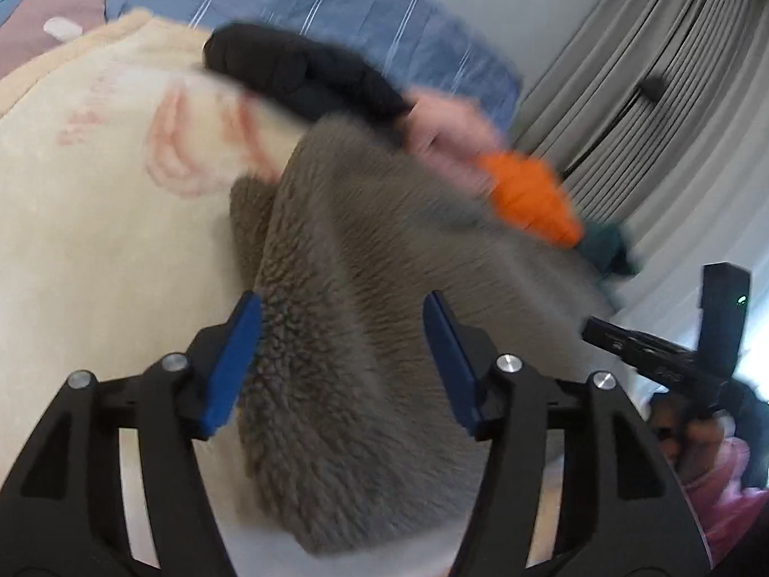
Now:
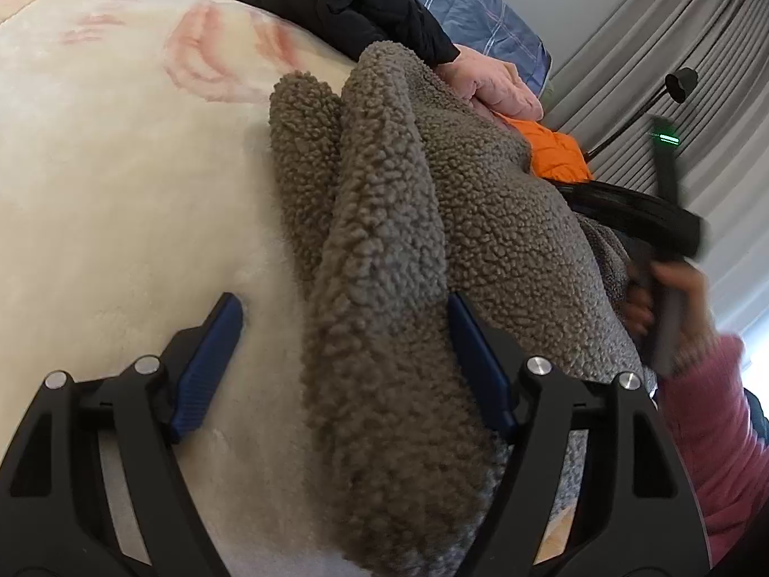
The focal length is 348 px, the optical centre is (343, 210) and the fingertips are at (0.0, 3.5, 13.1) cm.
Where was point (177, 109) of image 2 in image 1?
[159, 207]
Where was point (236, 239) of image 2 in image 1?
[210, 310]
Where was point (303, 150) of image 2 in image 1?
[252, 243]
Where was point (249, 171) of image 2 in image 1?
[218, 257]
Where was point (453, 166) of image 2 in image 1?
[369, 233]
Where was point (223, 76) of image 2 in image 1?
[192, 172]
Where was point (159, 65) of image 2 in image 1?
[141, 164]
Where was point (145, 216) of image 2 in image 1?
[145, 297]
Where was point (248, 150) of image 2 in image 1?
[217, 239]
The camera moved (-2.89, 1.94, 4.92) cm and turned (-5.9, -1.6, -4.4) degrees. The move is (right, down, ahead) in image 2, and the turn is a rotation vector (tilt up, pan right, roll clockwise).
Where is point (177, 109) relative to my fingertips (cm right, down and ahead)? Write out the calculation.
In image 1: (159, 207)
Lens distortion: too large to triangulate
Depth by eye ≈ 15.4 cm
Right of the camera ≈ -8.3 cm
Down from the camera ≈ -5.0 cm
Offset = (right, down, depth) - fingertips = (-8.3, -5.0, 15.4) - (0.0, 3.5, 13.1) = (-8.3, -8.5, 2.3) cm
Would closing now pinch that exact spot? no
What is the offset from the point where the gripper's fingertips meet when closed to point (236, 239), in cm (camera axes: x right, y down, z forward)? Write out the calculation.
In image 1: (210, 310)
Lens distortion: too large to triangulate
Depth by eye ≈ 12.6 cm
Right of the camera = (x - centre x) · depth / focal length = (236 - 343) · 12.6 / 348 = -3.9 cm
Down from the camera = (y - centre y) · depth / focal length = (239 - 210) · 12.6 / 348 = 1.1 cm
Offset = (right, down, depth) - fingertips = (-3.9, 1.1, 12.6) - (0.0, 3.5, 13.1) = (-3.9, -2.4, -0.5) cm
Would closing now pinch that exact spot? no
